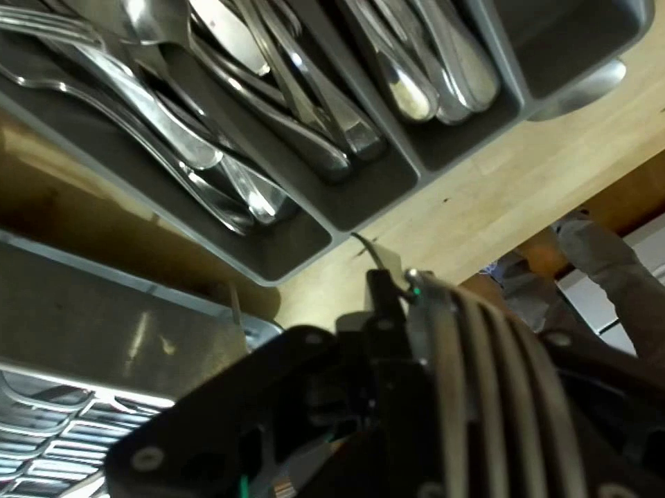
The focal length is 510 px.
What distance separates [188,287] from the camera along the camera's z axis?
1.189 feet

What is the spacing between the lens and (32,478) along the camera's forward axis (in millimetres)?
406

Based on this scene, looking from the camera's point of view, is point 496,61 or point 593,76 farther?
point 593,76

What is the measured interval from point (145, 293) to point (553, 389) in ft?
0.773

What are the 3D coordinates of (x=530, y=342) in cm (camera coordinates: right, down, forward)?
(4.4, 2.1, 11.5)

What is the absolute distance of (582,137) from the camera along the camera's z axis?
1.200ft

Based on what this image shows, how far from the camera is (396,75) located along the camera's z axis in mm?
254

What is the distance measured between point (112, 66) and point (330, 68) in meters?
0.105

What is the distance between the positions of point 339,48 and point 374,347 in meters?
0.171

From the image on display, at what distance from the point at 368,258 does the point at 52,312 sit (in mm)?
228

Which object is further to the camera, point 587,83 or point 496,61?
point 587,83

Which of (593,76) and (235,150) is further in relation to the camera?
(593,76)

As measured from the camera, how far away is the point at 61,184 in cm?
28.2

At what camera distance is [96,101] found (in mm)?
230

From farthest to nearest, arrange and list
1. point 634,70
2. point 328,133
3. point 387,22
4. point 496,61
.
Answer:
point 634,70 > point 328,133 > point 496,61 > point 387,22

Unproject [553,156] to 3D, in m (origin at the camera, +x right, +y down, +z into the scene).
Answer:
(0.156, -0.066, 0.371)

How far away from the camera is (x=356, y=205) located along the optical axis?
1.022 feet

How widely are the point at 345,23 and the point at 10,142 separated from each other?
0.183 meters

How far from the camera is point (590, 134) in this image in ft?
1.200

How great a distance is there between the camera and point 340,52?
0.240 m

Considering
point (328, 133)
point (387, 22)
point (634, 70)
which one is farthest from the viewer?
point (634, 70)

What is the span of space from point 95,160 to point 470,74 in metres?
0.189

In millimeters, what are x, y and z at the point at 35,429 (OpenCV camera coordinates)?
(-221, 135, 367)
